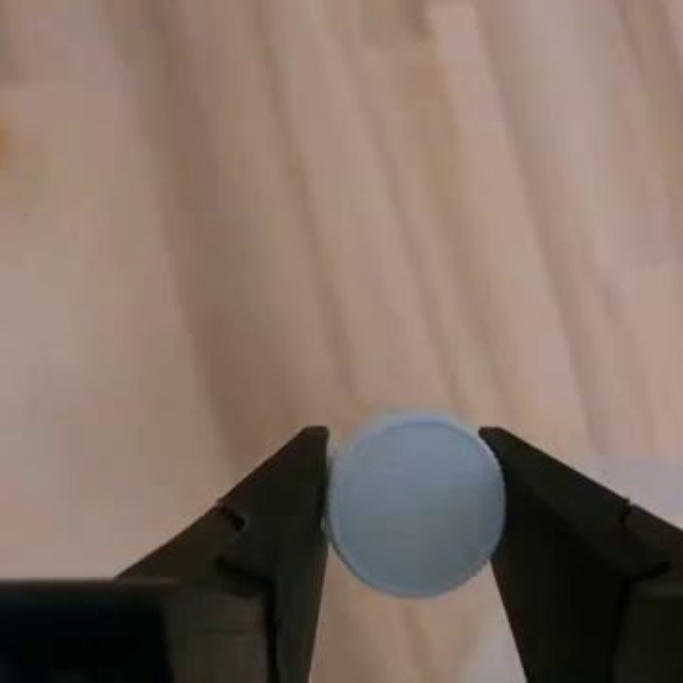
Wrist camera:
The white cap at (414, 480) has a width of 1.0 inches.
